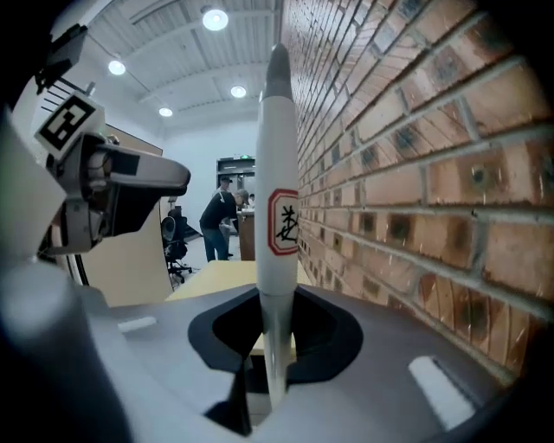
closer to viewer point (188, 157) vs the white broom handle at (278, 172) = white broom handle at (278, 172)
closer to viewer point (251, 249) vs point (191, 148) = point (251, 249)
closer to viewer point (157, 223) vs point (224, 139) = point (157, 223)
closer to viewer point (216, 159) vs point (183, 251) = point (183, 251)
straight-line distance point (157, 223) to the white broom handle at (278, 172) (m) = 1.66
